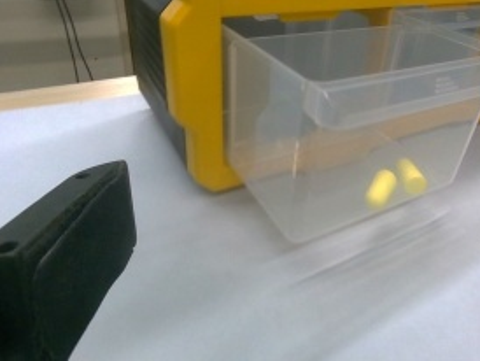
If I flick the organiser at pixel (356, 100) sideways toward whichever left-or-right border of the image is closest, does it go right or left?
Answer: right
If you guide a person facing the camera toward the organiser at pixel (356, 100) by clock directions, with 12 straight ahead, is it closer to 3 o'clock or 9 o'clock?
Answer: 9 o'clock
